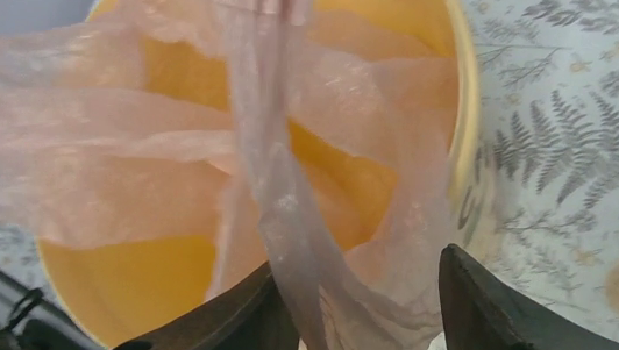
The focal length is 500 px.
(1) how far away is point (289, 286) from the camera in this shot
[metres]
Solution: about 0.117 metres
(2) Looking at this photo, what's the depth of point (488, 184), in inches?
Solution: about 16.2 inches
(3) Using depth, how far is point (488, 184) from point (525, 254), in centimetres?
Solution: about 6.6 centimetres
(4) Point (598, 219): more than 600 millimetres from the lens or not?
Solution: nope
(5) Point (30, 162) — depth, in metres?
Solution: about 0.254 metres
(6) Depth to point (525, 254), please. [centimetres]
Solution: about 38.2 centimetres
